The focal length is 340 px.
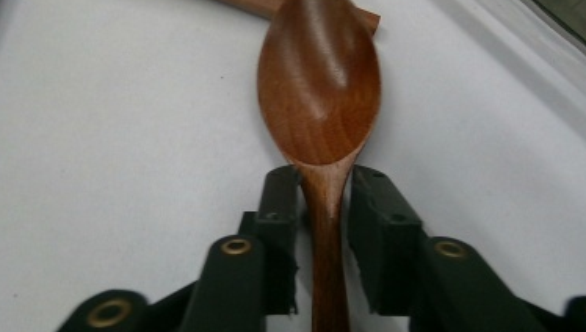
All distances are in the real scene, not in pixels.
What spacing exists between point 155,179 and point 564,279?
0.13 meters

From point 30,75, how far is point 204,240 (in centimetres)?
9.4

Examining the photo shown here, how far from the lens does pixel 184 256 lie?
10.5 cm

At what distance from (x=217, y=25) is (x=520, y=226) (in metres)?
0.13

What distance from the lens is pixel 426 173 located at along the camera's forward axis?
0.12 metres

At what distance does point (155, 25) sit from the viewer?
0.14 meters

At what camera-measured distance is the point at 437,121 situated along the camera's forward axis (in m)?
0.12

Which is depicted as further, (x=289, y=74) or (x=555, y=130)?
(x=555, y=130)

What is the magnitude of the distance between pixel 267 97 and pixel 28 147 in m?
0.09

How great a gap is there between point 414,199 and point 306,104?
49 mm

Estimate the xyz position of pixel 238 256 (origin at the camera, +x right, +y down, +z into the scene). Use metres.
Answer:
(-0.010, 0.016, 0.062)

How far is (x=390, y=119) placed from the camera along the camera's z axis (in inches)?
4.77

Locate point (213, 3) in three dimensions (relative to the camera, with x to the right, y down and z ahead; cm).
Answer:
(-3.2, -6.6, 13.9)

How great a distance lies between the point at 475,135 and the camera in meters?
0.12

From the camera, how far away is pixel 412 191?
0.11 metres

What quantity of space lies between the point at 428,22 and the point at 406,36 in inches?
0.46

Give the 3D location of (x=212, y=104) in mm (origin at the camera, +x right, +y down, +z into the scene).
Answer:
(-29, -22, 123)

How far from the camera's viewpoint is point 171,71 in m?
0.13

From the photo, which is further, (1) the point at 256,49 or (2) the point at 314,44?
(1) the point at 256,49

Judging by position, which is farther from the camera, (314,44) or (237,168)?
(237,168)

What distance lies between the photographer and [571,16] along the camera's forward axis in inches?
5.18
